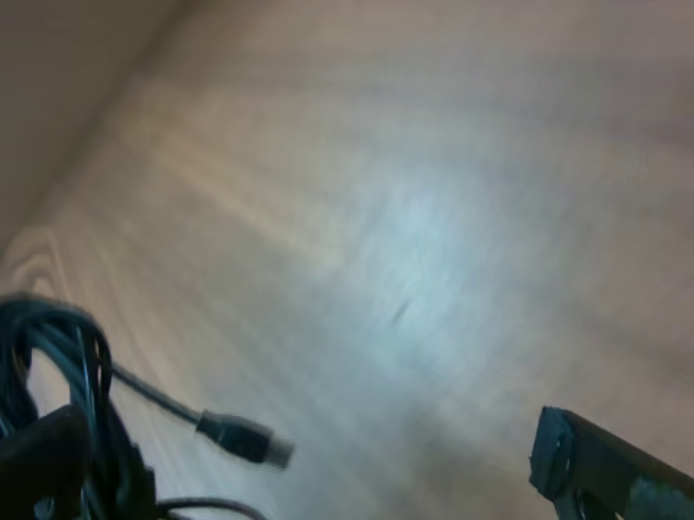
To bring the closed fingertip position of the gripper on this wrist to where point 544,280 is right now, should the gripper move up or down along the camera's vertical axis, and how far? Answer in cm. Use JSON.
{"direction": "up", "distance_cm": 2.4}

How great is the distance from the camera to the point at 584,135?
10.54 inches

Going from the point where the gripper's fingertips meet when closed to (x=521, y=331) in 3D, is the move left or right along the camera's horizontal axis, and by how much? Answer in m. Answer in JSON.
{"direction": "right", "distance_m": 0.093}

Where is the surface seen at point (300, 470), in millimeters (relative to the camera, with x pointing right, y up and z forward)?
(-28, -124, 275)

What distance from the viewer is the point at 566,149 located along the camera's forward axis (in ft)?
0.887

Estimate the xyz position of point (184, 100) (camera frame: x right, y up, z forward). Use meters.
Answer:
(-0.210, 0.206, 0.589)

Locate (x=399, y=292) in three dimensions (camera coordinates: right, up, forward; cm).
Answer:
(3.2, -2.0, 29.0)

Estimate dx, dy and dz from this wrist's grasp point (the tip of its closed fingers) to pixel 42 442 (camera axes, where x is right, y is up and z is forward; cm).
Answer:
(-4.6, 0.3, -1.8)

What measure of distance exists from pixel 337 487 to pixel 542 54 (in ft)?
0.964

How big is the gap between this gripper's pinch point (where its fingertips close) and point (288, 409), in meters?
0.214

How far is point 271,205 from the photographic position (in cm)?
39.7

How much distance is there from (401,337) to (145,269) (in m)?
0.307

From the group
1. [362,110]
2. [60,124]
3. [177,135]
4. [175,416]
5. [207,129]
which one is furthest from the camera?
[60,124]

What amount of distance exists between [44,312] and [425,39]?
34.2cm

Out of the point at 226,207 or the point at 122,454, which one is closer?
the point at 122,454

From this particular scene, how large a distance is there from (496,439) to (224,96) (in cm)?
46.3

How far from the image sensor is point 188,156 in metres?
0.517

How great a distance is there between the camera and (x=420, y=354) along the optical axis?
26.5 cm

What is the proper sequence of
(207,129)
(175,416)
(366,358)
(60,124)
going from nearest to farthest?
(366,358) → (175,416) → (207,129) → (60,124)

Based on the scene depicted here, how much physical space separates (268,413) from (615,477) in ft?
0.841

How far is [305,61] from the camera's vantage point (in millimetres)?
466

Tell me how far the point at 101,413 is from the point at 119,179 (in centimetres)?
53.8

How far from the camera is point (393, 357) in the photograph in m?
0.273

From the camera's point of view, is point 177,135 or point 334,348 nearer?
point 334,348

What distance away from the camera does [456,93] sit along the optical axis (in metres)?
0.335

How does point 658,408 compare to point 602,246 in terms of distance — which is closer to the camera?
point 658,408

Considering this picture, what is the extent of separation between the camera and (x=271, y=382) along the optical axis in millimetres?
315
